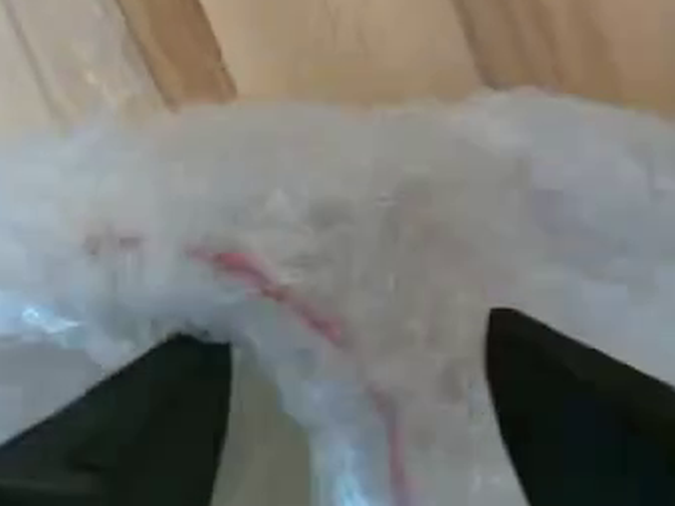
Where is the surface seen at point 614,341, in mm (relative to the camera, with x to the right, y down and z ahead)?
(85, 27, 204)

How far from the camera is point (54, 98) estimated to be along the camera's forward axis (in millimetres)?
206

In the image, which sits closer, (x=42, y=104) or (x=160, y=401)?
(x=160, y=401)

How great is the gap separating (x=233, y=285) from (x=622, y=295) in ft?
0.395

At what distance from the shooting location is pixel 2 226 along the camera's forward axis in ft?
0.707

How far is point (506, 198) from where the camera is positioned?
197 millimetres

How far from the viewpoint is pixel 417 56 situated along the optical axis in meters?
0.192

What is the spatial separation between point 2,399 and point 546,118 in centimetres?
20.9

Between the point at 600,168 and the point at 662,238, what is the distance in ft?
0.091

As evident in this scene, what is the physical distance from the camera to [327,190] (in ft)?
0.660

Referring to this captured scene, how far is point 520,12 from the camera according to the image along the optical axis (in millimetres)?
187

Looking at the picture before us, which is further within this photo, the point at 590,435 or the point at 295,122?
the point at 295,122

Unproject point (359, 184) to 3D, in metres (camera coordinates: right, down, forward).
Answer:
(0.006, -0.021, 0.200)

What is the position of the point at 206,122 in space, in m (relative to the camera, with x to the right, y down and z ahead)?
(-0.042, -0.042, 0.202)

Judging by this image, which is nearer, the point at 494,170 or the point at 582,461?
the point at 582,461

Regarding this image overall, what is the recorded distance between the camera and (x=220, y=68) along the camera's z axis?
199 millimetres

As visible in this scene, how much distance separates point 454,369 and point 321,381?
43mm

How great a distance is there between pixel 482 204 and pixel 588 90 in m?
0.044

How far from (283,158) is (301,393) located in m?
0.077

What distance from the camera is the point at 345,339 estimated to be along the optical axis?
0.685 feet

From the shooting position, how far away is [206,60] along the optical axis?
0.652ft
